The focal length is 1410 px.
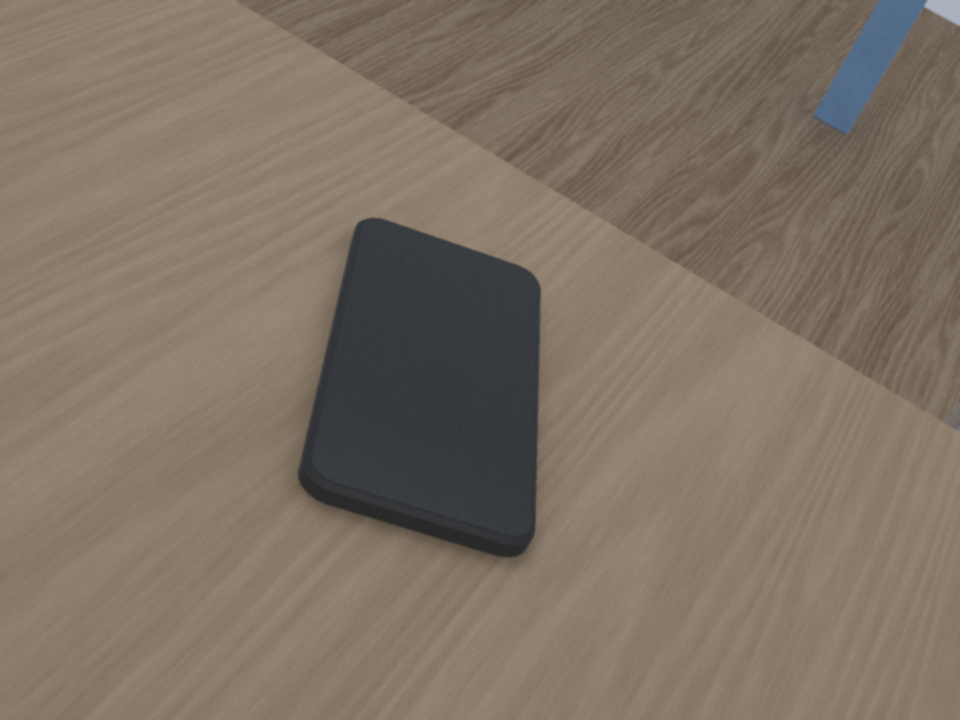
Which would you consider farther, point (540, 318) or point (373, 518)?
point (540, 318)

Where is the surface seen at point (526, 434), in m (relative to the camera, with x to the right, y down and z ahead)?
(0.014, 0.023, 0.429)

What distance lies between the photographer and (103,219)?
0.450 m

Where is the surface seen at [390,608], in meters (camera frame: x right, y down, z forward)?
(-0.023, 0.064, 0.366)

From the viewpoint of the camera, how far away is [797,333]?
238.1 cm

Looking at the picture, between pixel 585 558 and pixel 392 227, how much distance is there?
0.146 m

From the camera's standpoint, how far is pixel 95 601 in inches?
13.16

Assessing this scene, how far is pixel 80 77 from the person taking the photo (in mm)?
509

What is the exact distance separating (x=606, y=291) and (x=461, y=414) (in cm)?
12.2

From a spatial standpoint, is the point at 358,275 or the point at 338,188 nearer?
the point at 358,275

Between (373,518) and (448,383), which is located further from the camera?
(448,383)

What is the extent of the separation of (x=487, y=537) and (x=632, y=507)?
6.3 centimetres

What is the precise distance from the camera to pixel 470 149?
574mm

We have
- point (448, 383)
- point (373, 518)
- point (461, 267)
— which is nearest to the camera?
point (373, 518)

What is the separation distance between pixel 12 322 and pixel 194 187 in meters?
0.103

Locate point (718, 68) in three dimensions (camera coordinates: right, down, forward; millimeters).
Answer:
(536, -656, 3179)

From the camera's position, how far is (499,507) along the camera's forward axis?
399mm

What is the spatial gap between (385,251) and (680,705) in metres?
0.185

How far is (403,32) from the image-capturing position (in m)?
2.730

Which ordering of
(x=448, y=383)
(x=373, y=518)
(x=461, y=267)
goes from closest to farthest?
(x=373, y=518) < (x=448, y=383) < (x=461, y=267)

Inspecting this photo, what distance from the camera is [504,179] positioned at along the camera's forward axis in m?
0.565

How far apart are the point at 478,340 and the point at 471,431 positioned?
0.046m

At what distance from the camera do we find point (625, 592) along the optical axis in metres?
0.404
